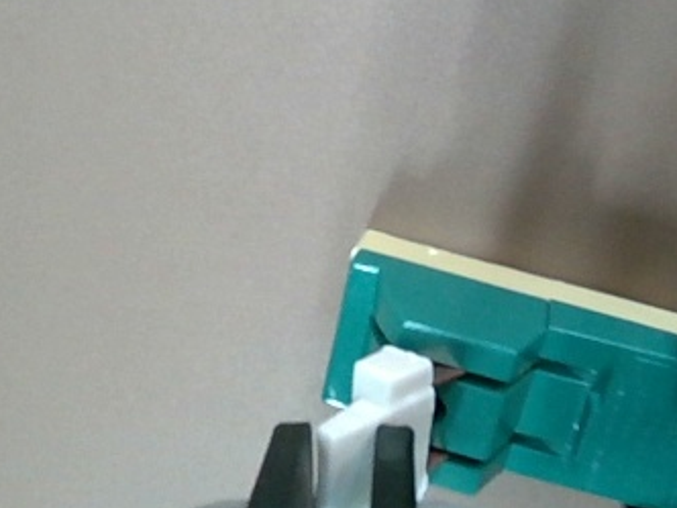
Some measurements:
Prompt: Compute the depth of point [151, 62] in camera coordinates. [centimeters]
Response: Somewhere near 22.2 centimeters.

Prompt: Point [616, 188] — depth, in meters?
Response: The camera is 0.202 meters from point [616, 188].

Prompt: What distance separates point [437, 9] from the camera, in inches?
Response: 7.7 inches.

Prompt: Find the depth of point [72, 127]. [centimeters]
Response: Around 23.7 centimeters.

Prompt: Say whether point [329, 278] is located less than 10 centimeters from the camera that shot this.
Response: No.

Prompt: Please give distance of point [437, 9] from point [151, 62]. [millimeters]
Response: Roughly 82 millimeters in a straight line.

